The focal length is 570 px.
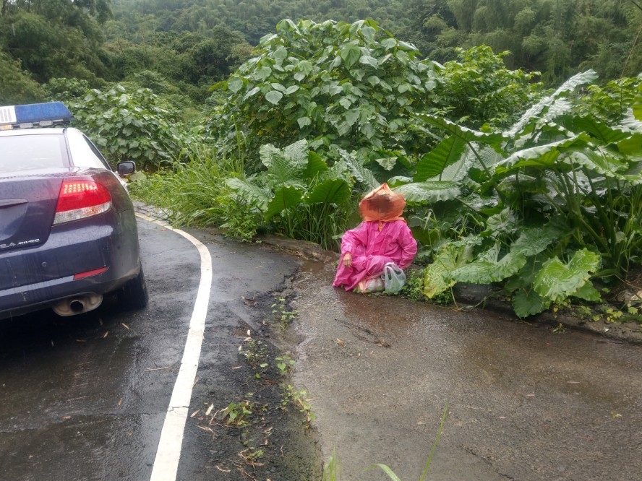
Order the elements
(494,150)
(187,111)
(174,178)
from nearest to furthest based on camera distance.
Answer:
(494,150) → (174,178) → (187,111)

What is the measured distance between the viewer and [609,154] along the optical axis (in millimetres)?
4233

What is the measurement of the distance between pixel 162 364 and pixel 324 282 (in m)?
2.12

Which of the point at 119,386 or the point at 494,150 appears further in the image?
the point at 494,150

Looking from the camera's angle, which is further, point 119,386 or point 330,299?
point 330,299

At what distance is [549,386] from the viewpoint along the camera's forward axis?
340 centimetres

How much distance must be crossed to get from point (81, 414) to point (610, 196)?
3.93 meters

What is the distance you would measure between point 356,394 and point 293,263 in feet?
9.82

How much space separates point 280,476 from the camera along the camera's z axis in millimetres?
2584

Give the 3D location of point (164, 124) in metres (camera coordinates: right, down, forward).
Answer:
(-3.79, -2.81, 13.94)

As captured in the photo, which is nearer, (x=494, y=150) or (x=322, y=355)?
(x=322, y=355)

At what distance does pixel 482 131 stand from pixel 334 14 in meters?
49.1

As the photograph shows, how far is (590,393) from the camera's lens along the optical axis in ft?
10.8

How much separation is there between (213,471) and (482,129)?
3.65 m

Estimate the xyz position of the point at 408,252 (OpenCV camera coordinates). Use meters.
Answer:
(0.80, 0.11, 5.21)

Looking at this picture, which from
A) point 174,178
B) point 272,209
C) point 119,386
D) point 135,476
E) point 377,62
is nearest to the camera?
point 135,476

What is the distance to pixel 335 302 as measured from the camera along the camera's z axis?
4.96 meters

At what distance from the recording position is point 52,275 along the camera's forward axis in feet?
11.8

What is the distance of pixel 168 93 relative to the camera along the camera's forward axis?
131ft

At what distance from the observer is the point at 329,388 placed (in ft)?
11.3

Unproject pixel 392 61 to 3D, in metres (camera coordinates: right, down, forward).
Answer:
(1.01, -2.55, 8.13)

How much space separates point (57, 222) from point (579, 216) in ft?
12.2

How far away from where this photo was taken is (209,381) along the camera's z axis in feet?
11.4
